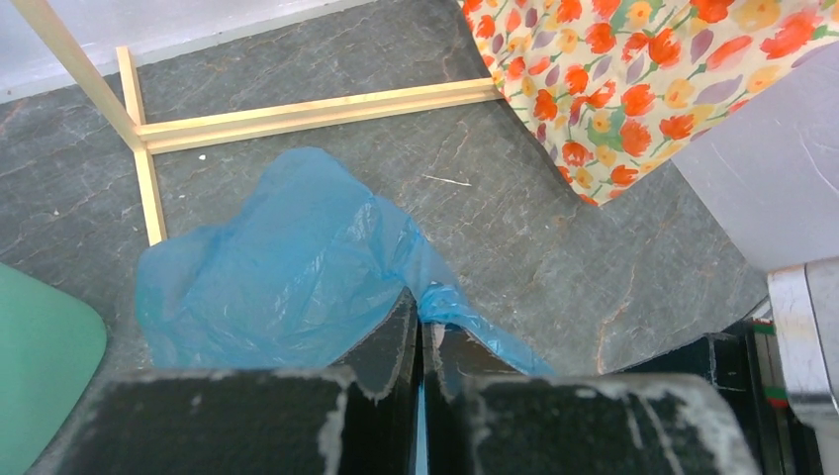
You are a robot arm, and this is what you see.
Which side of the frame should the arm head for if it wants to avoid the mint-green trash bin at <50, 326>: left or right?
right

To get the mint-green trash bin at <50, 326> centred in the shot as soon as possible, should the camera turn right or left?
left

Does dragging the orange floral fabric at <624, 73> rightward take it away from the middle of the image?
yes

